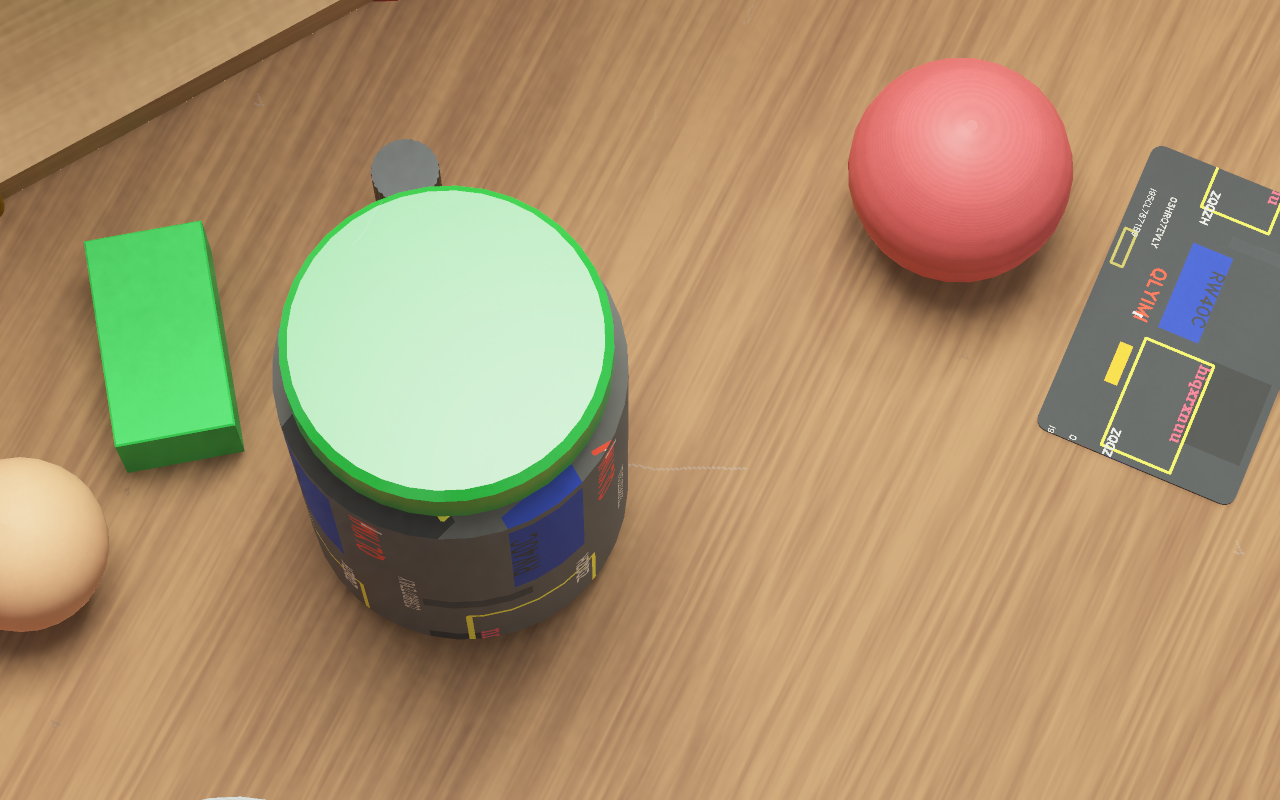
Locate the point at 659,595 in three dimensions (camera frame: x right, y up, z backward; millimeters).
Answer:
(5, -49, -810)

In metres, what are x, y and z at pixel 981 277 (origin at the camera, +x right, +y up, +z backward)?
(0.086, 0.031, -0.812)

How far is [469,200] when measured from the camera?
0.72 metres

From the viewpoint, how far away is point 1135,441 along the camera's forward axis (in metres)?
0.82

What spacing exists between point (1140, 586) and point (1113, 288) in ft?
0.26

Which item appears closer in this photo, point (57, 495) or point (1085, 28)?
point (57, 495)

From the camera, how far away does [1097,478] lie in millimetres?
821

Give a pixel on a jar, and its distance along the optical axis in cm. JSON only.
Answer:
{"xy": [456, 410], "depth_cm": 70.4}

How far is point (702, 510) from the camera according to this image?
0.82 meters

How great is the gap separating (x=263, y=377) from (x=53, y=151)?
8.1cm

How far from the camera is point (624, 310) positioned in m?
0.83

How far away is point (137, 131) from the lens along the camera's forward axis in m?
0.85

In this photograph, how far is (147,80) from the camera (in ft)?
2.76

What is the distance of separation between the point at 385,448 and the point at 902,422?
0.17m

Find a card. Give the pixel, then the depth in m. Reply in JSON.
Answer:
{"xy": [1179, 331], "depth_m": 0.833}

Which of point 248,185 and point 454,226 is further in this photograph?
point 248,185

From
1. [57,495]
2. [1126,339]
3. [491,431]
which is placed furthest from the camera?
[1126,339]

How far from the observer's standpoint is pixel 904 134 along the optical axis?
2.607 ft

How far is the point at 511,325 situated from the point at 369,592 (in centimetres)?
10.5
